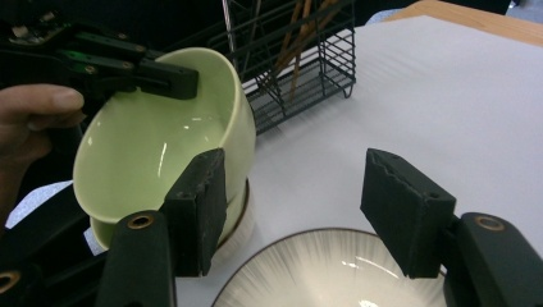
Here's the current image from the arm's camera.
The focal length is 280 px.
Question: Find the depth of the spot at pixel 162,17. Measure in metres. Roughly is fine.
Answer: 0.89 m

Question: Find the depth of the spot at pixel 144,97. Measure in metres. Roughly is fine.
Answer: 0.21 m

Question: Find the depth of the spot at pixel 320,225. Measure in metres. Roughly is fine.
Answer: 0.26 m

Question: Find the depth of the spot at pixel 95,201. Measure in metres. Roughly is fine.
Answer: 0.17 m

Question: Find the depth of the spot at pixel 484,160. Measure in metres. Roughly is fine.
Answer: 0.26 m

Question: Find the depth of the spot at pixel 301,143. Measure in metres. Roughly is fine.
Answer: 0.33 m

